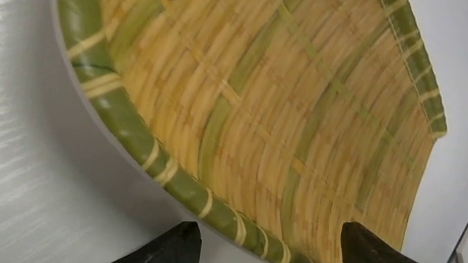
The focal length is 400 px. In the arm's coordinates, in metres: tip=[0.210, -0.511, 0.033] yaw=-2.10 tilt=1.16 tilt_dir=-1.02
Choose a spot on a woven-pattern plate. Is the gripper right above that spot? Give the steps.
Woven-pattern plate: at (257, 68)
Spot straight below the gripper: (266, 229)
Offset right in the image ≈ 0.010 m, after correcting for the viewing angle (in raw pixels, the point is left of the landing spot)
Offset up in the image ≈ 0.068 m
Image right, in the arm's axes = (cos(yaw), sin(yaw)) = (cos(-2.10), sin(-2.10)) = (-0.505, -0.863)
Image up, in the arm's axes = (-sin(yaw), cos(yaw)) = (0.863, -0.505)
Move = offset right * image right + offset up * image up = 0.010 * (-0.505, -0.863) + 0.068 * (0.863, -0.505) = (0.054, -0.043) m
Target = tip + move = (0.210, -0.511) + (0.054, -0.043) = (0.264, -0.554) m
Length of the move = sqrt(0.054^2 + (-0.043)^2) = 0.069 m
Lined up (within 0.02 m)? 0.069 >= 0.02, so no
